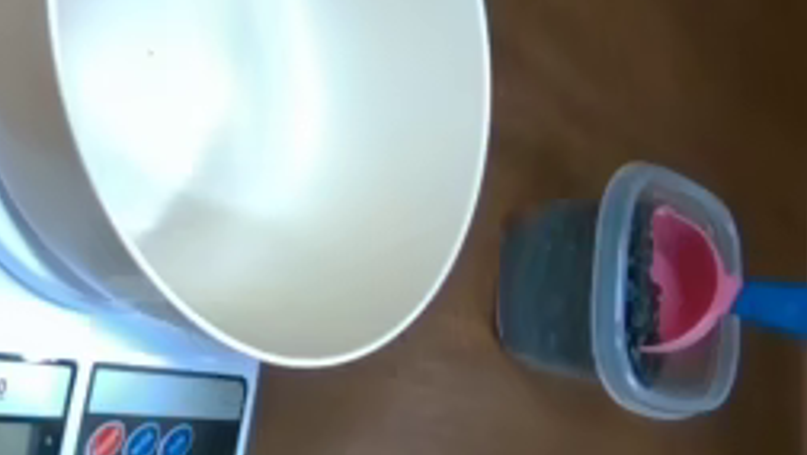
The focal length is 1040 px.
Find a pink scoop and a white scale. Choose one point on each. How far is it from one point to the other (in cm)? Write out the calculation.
Pink scoop: at (696, 289), depth ≈ 51.9 cm
White scale: at (27, 421), depth ≈ 29.7 cm
Offset in the image plane ≈ 27.9 cm
Depth offset = 51.9 - 29.7 = 22.2 cm
Total distance = √(offset in the image plane² + depth offset²) = √(27.9² + 22.2²) = 35.7 cm
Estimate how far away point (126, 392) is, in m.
0.323
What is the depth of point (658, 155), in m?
0.682
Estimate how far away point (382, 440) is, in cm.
45.6
